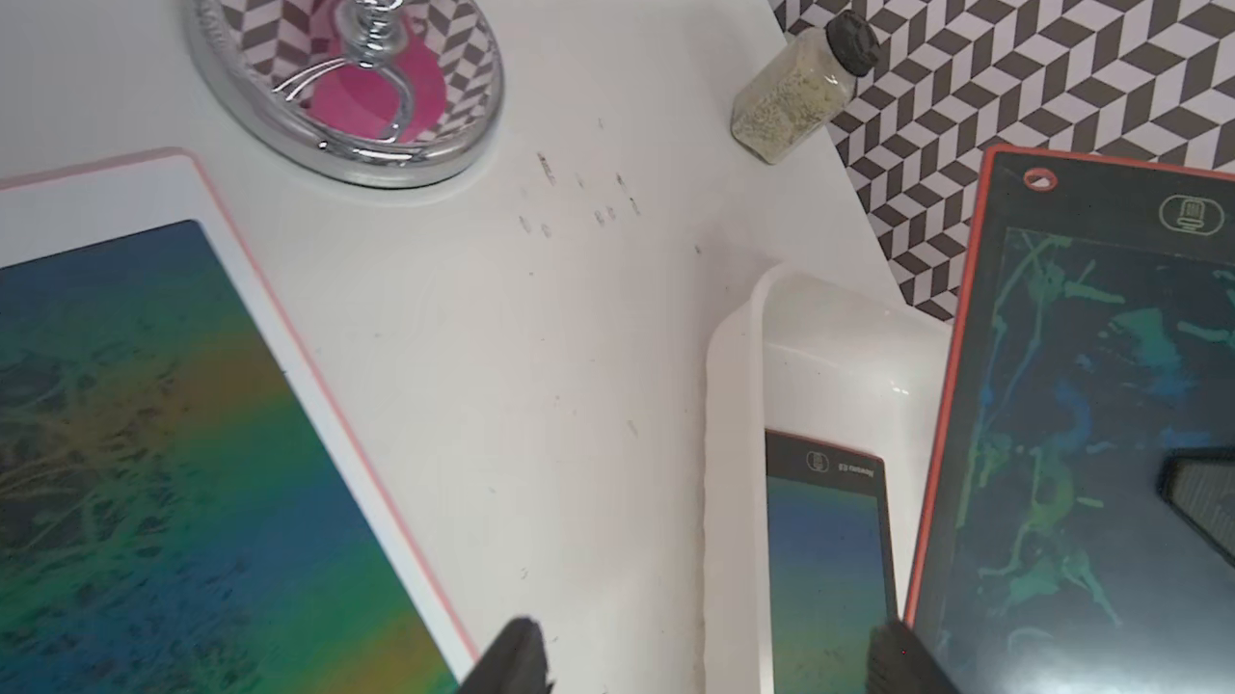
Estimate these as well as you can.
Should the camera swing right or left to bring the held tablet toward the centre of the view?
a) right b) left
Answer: a)
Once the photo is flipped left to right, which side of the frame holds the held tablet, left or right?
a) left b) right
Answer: a)
